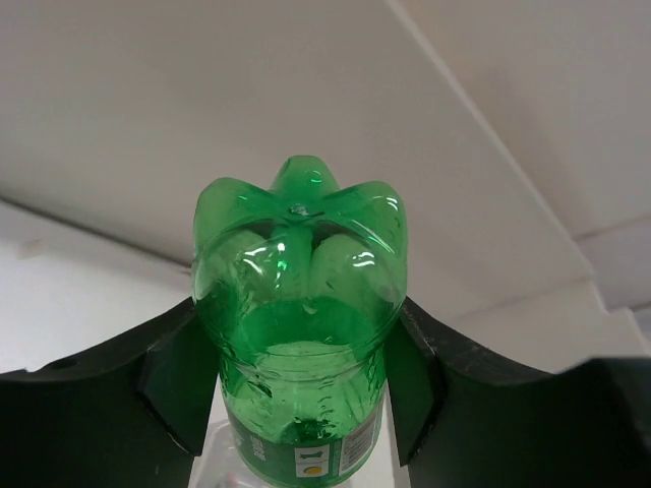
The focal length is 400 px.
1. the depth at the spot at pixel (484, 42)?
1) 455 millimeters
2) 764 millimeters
1
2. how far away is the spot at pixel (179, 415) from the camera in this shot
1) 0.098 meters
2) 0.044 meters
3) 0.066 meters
1
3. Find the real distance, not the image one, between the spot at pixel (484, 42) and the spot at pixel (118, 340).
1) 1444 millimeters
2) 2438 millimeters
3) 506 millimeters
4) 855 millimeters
3
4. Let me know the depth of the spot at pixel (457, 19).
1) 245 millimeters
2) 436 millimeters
2
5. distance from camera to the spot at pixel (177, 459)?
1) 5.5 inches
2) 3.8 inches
2
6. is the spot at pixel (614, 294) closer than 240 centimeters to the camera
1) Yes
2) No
1
